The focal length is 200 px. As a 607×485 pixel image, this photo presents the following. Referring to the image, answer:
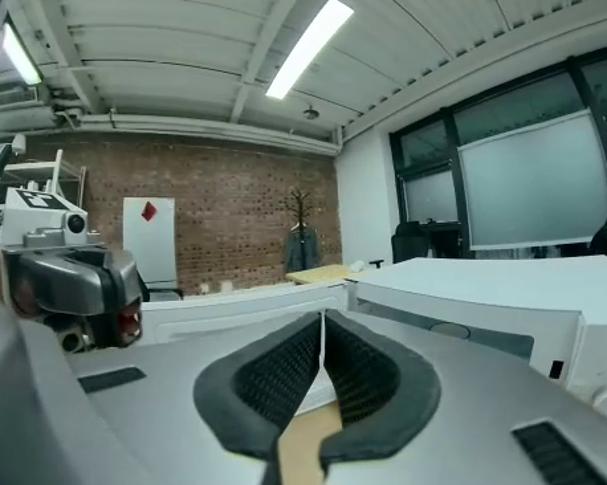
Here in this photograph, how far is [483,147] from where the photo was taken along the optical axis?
1.659 m

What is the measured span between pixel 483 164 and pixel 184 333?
286.5 cm

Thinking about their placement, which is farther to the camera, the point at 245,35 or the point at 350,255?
the point at 350,255

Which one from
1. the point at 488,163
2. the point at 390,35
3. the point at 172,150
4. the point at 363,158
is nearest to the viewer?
the point at 390,35

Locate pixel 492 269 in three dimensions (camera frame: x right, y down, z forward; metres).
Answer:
(0.340, 0.062, 0.278)

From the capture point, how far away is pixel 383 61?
1.563 metres

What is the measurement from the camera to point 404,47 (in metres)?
1.312

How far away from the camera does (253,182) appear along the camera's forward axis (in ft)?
9.630

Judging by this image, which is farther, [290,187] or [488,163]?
[290,187]

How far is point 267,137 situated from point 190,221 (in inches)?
63.13

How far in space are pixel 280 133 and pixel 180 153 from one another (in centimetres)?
144.4

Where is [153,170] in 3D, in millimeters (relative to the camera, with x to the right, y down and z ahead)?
(-2035, -892, 2275)

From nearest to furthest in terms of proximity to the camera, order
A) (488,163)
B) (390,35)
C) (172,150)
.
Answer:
(390,35)
(488,163)
(172,150)

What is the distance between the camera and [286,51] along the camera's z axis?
1.478 m

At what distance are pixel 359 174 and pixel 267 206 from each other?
5.218 ft

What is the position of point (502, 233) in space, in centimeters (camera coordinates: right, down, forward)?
(221.4, -1.9, 163.5)

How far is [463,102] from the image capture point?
169.5cm

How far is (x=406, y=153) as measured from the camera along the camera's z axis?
2.671 metres

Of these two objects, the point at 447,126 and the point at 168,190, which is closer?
the point at 447,126

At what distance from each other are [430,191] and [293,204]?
2089mm

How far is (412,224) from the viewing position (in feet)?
7.330

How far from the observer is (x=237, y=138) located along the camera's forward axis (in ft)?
8.635

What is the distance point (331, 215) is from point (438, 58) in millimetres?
2828
